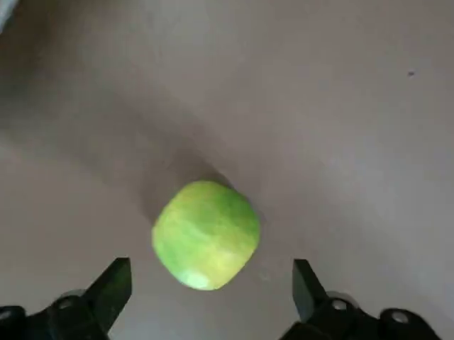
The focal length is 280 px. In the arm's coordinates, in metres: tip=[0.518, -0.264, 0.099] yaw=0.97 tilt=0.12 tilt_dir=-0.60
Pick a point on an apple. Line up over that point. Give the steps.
Apple: pixel (206, 234)
Going straight down, the gripper lands at: (216, 235)
Offset right in the image ≈ -0.007 m
Offset up in the image ≈ 0.001 m
Image right, in the arm's axes = (cos(yaw), sin(yaw)) = (cos(0.97), sin(0.97)) = (0.565, 0.825)
Image up, in the arm's axes = (-sin(yaw), cos(yaw)) = (-0.825, 0.565)
Move = offset right * image right + offset up * image up = -0.007 * (0.565, 0.825) + 0.001 * (-0.825, 0.565) = (-0.005, -0.005) m
Goal = tip + move = (0.518, -0.264) + (-0.005, -0.005) = (0.513, -0.269) m
Length of the move = sqrt((-0.005)^2 + (-0.005)^2) = 0.007 m
Lined up before the move (within 0.02 m)? 0.007 < 0.02, so yes
